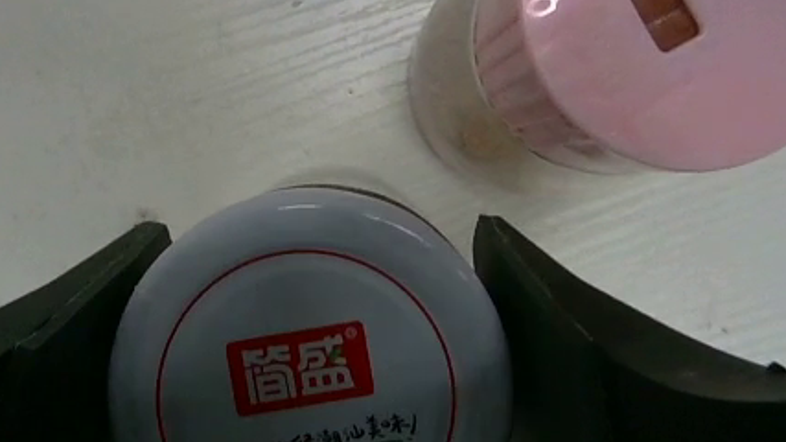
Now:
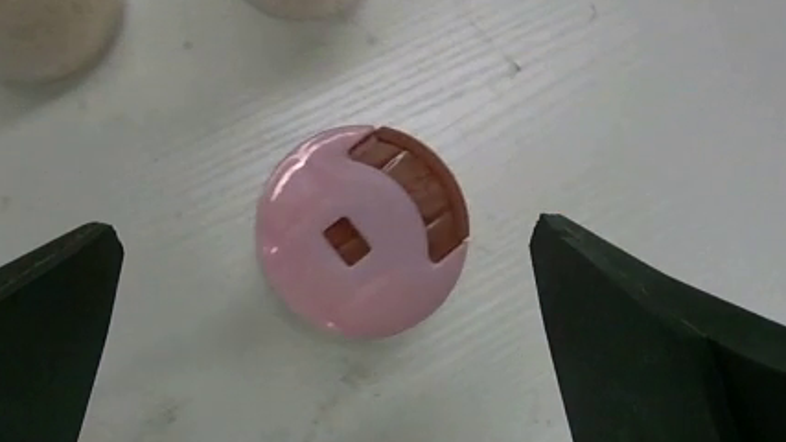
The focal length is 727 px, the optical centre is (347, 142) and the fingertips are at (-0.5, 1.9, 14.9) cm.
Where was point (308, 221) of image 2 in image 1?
out of view
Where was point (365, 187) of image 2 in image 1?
out of view
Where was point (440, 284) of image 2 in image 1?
out of view
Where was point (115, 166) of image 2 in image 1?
out of view
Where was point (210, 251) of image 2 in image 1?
[330, 55]
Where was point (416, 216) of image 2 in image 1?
out of view
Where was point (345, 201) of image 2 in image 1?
out of view
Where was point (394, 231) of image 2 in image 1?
[745, 8]
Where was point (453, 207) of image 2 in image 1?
out of view
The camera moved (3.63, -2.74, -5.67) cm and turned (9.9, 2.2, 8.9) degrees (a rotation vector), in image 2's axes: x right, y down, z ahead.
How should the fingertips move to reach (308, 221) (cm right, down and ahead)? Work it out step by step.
In image 1: out of view, so can't triangulate
Depth by eye ≈ 15.5 cm
Right of the camera = (x − centre x) × depth / focal length = (308 − 347) × 15.5 / 727 = -0.8 cm
Down from the camera = (y − centre y) × depth / focal length = (221 − 142) × 15.5 / 727 = 1.7 cm
From the fingertips = (right, down, depth) − fingertips = (-0.8, 1.7, 15.5) − (-0.5, 1.9, 14.9) = (-0.3, -0.2, 0.6) cm
Would closing now pinch that exact spot? maybe
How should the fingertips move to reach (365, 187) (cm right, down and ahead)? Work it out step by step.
In image 1: out of view, so can't triangulate
Depth by eye ≈ 15.7 cm
Right of the camera = (x − centre x) × depth / focal length = (365 − 347) × 15.7 / 727 = 0.4 cm
Down from the camera = (y − centre y) × depth / focal length = (187 − 142) × 15.7 / 727 = 1.0 cm
From the fingertips = (right, down, depth) − fingertips = (0.4, 1.0, 15.7) − (-0.5, 1.9, 14.9) = (0.9, -0.9, 0.8) cm
Would closing now pinch that exact spot? maybe
